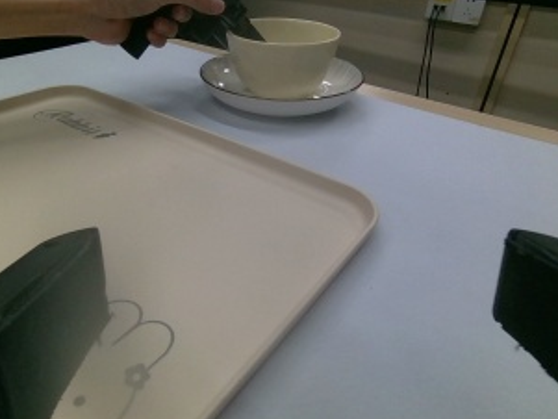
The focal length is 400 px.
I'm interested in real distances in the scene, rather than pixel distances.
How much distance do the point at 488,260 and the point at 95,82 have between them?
452 millimetres

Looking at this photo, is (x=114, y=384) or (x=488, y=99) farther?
(x=488, y=99)

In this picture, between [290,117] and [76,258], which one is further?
[290,117]

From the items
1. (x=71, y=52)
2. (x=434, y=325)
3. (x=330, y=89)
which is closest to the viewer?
(x=434, y=325)

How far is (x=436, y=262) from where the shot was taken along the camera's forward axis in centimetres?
24.7

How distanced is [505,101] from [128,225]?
4.850ft

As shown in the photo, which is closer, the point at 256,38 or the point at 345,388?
the point at 345,388

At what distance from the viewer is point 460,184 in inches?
12.69

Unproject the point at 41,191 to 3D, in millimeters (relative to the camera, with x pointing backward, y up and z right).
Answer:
(-280, 13, -170)

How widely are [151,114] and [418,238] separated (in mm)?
261

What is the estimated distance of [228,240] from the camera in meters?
0.250

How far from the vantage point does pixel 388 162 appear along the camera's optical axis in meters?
0.347

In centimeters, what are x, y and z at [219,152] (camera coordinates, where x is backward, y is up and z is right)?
(-33.5, 4.7, -5.0)

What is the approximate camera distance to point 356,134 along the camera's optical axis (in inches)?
15.25

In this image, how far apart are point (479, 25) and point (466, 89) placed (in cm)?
20.8

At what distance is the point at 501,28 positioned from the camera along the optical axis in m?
1.308

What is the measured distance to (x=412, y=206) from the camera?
0.964 ft

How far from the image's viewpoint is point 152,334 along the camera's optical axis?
0.190 metres

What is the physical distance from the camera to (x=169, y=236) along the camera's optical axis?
249 millimetres

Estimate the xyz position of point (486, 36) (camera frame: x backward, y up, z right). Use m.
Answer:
(-1.337, 0.563, 0.673)

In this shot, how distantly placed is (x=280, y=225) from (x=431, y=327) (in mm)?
107

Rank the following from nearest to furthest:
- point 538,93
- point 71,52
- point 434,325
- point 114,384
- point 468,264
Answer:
1. point 114,384
2. point 434,325
3. point 468,264
4. point 71,52
5. point 538,93

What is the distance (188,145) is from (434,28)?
4.425ft
